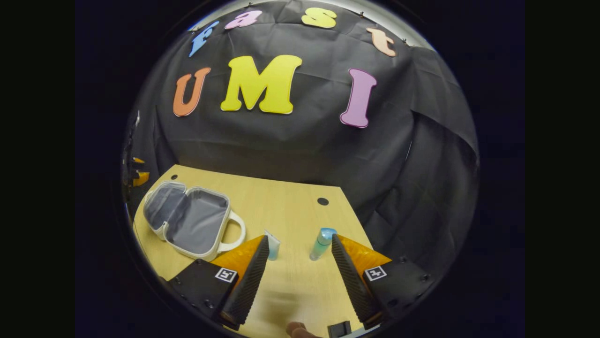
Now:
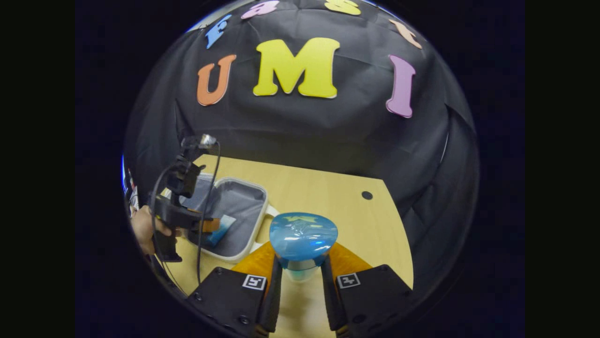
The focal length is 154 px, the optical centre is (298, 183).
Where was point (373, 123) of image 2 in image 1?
[328, 135]
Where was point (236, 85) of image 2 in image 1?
[207, 98]
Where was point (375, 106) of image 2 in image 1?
[329, 119]
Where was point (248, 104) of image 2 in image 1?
[215, 118]
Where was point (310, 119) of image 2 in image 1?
[269, 132]
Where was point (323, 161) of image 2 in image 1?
[282, 171]
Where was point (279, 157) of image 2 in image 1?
[242, 168]
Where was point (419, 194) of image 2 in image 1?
[379, 198]
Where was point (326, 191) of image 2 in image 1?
[284, 199]
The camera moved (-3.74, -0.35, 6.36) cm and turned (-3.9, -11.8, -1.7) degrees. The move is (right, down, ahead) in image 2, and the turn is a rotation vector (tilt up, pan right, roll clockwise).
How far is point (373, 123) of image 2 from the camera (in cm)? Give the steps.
In image 1: (328, 135)
Lens distortion: too large to triangulate
Depth by eye ≈ 56.8 cm
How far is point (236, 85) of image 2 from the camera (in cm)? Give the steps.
In image 1: (207, 98)
Lens distortion: too large to triangulate
Depth by eye ≈ 54.6 cm
